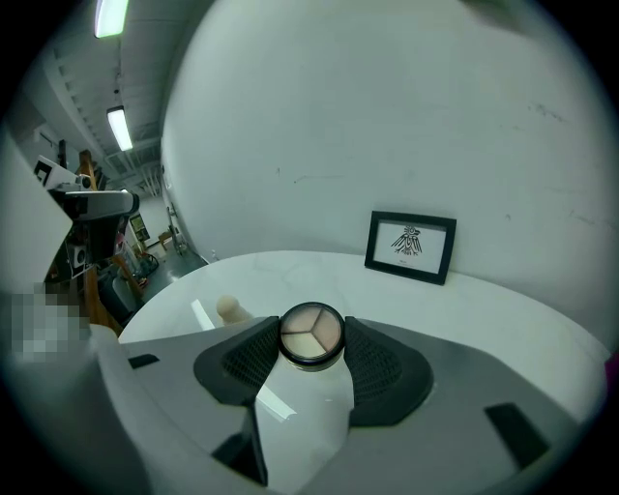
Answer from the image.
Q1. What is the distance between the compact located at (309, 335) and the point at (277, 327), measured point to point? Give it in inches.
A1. 1.0 in

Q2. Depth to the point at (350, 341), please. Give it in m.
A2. 0.085 m

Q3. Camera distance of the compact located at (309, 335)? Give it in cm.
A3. 9.5 cm

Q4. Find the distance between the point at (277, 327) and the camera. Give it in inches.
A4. 3.8 in

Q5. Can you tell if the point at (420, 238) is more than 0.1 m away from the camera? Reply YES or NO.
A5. YES

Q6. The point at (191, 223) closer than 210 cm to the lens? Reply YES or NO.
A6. YES

